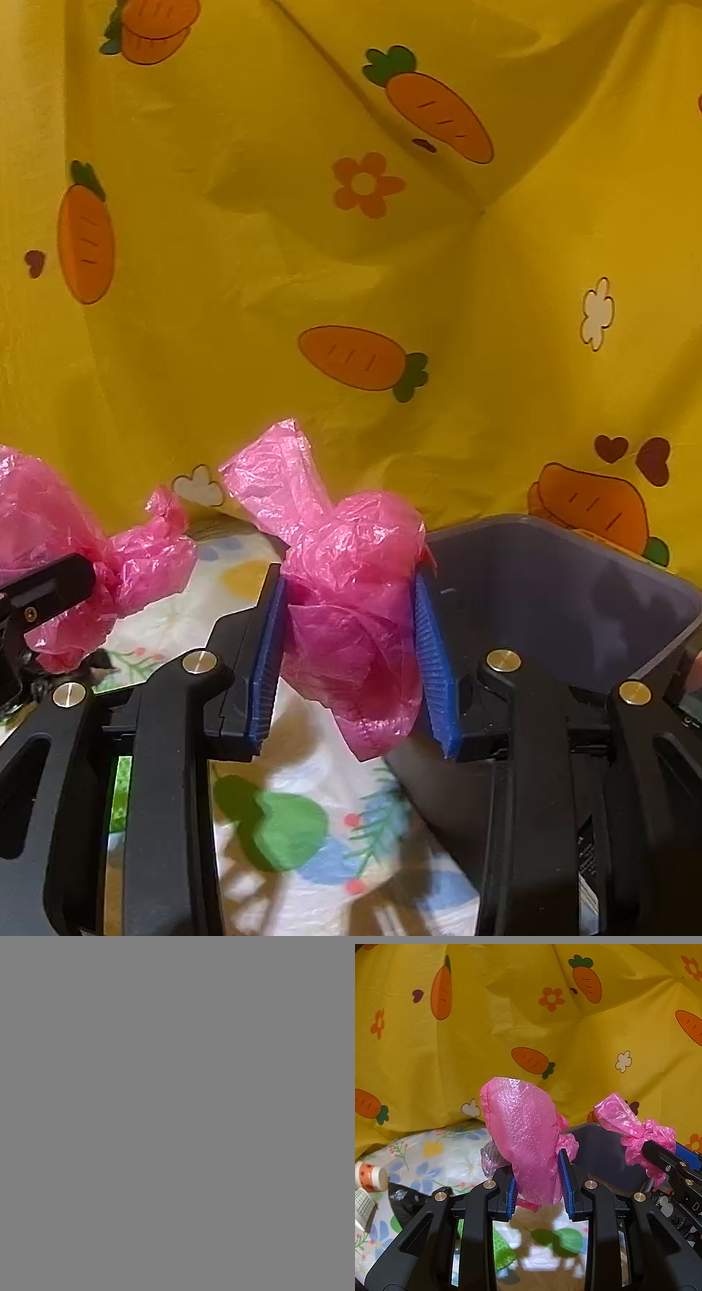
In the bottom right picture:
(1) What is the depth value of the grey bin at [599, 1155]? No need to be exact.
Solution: About 45 cm from the camera.
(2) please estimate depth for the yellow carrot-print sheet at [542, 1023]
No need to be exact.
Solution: The camera is 46 cm from the yellow carrot-print sheet at [542, 1023].
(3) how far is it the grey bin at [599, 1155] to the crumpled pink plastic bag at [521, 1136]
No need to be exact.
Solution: Straight line: 44 cm.
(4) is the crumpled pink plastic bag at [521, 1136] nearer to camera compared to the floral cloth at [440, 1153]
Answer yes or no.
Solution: yes
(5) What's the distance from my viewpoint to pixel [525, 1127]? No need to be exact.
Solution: About 8 cm.
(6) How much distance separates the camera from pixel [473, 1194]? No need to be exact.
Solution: Roughly 7 cm from the viewpoint.
